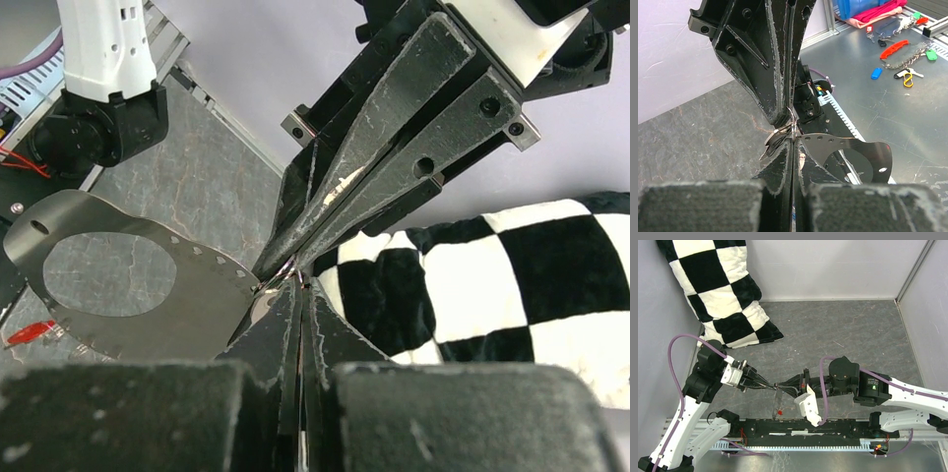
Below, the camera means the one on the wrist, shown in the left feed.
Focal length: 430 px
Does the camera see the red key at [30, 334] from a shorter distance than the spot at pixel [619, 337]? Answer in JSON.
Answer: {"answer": true}
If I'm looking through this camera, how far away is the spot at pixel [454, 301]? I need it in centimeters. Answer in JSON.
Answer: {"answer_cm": 62.9}
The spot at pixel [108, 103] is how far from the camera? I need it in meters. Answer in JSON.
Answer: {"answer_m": 0.352}
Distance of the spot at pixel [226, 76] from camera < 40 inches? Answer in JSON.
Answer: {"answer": true}
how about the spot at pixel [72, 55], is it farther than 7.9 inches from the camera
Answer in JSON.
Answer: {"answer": true}
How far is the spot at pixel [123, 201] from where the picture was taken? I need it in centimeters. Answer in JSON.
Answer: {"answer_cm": 50.5}
